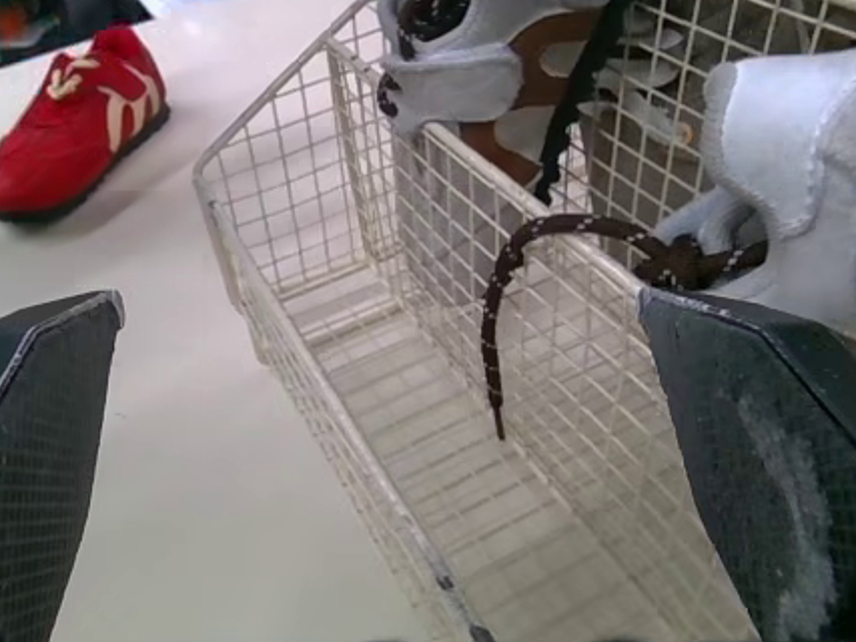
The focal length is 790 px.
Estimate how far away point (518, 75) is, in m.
0.233
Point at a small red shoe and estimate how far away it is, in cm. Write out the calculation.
Position in the image: (97, 107)
Endpoints: (36, 96), (109, 171)
Span in the image = sqrt((109 - 36)^2 + (171 - 96)^2) = 105 px
Real span ≈ 6.9 cm
Depth = focal length * real span / span in the image = 790 * 6.9 / 105 = 51.9 cm
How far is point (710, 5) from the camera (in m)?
0.223
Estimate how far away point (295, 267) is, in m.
0.443
